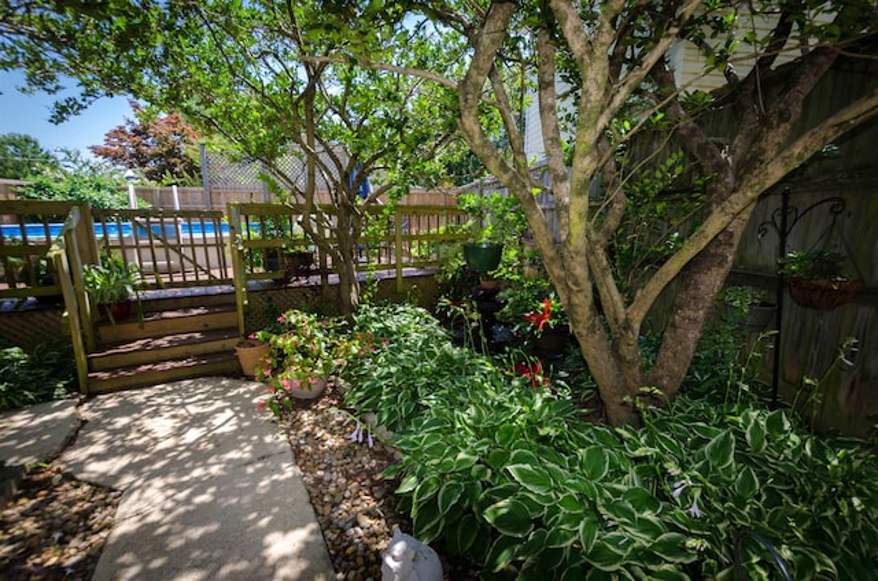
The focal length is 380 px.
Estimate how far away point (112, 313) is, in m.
3.880
